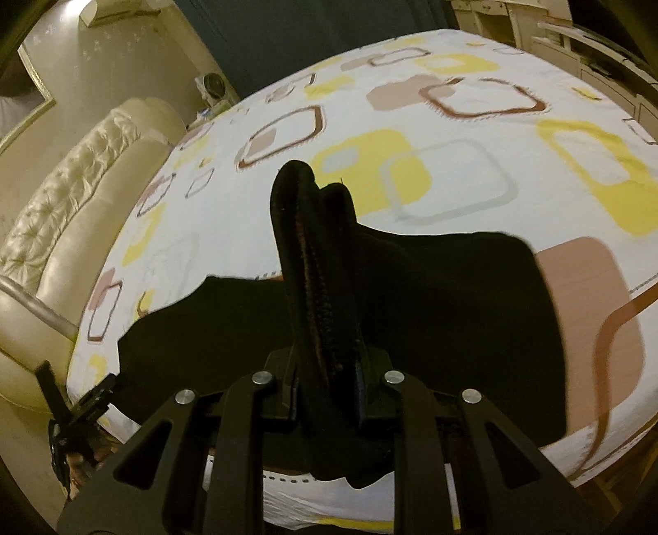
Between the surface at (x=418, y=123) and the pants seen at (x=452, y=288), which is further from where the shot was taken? Probably the surface at (x=418, y=123).
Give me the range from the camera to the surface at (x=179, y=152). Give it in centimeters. Roughly 117.8 centimeters.
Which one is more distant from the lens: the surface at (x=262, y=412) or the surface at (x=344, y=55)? The surface at (x=344, y=55), by depth.
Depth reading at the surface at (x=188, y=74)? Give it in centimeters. Approximately 188.9 centimeters.
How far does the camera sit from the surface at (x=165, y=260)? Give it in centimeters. Around 49.2 centimeters.
